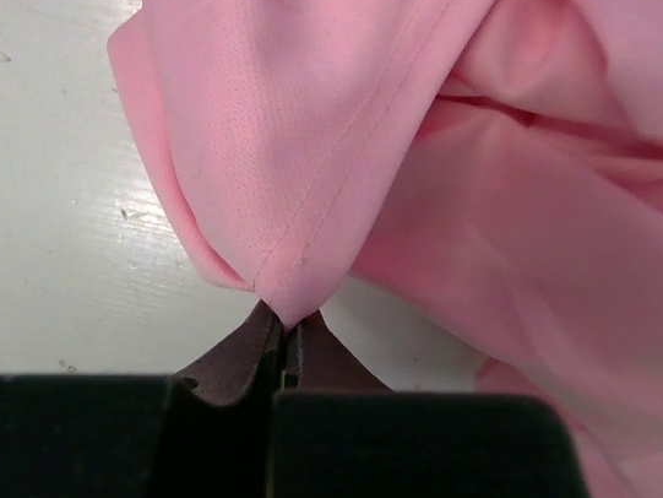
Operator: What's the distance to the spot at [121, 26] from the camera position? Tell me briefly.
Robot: Depth: 17.9 centimeters.
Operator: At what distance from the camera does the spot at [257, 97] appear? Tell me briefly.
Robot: It's roughly 12.6 centimeters from the lens.
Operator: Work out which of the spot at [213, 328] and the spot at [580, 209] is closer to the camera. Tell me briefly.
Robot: Looks like the spot at [580, 209].
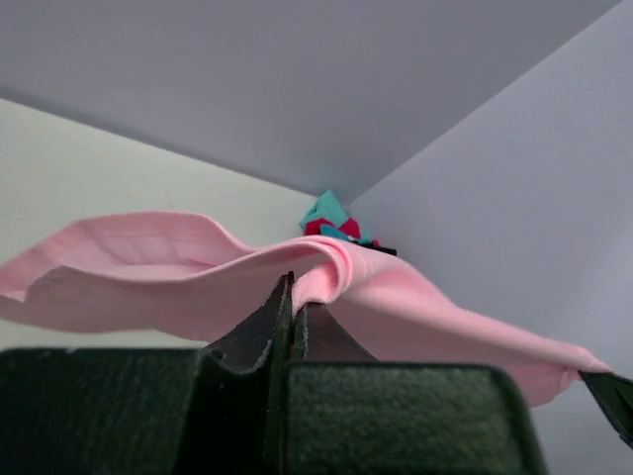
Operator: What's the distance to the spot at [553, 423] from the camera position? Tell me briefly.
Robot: Depth: 75.6 centimeters.
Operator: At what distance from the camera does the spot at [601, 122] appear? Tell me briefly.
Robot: It's roughly 76.0 centimeters from the lens.
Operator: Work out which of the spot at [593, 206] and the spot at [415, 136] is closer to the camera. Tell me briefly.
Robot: Looks like the spot at [593, 206].
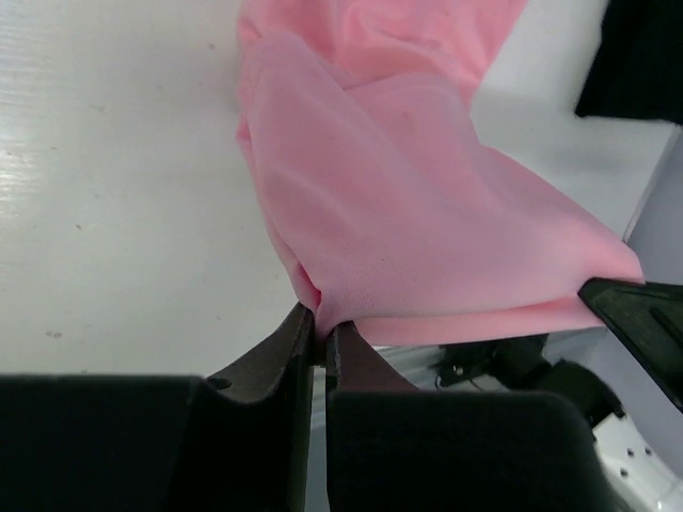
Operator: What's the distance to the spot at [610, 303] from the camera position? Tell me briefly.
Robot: Depth: 23.4 centimeters.
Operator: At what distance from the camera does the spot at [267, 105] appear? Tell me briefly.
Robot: It's roughly 18.5 centimeters from the lens.
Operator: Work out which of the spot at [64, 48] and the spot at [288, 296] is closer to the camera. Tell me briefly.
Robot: Looks like the spot at [64, 48].
